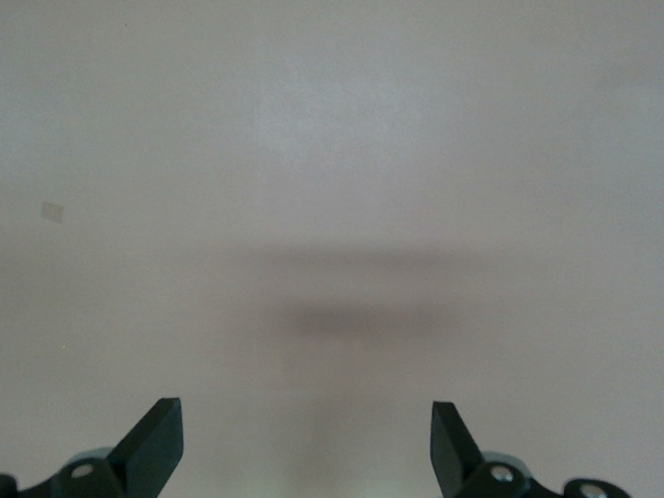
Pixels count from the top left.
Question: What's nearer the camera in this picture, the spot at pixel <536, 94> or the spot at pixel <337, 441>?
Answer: the spot at pixel <536, 94>

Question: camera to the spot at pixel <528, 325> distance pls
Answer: 58cm

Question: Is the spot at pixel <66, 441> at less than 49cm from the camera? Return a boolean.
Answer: false

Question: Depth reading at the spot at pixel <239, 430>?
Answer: 63cm

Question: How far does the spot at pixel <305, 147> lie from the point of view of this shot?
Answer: 55cm

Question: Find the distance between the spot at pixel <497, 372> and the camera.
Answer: 59cm

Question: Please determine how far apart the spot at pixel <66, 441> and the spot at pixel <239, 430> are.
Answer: 27cm

